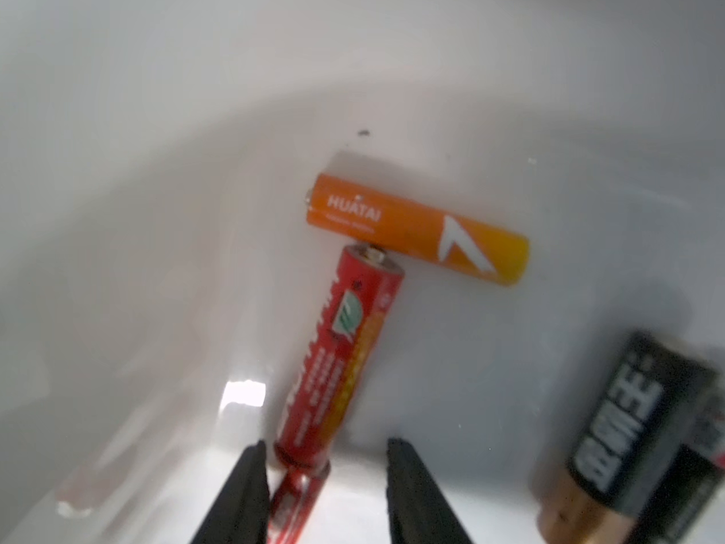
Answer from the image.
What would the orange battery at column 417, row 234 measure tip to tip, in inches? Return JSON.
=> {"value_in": 1.9}
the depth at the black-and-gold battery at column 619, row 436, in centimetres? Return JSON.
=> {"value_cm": 8.3}
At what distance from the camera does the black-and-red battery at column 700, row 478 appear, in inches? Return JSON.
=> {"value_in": 3.2}
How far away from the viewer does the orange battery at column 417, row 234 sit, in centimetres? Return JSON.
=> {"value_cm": 8.2}
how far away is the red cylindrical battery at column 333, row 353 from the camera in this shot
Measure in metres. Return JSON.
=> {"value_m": 0.085}
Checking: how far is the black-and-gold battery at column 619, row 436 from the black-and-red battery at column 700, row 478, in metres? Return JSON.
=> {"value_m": 0.018}
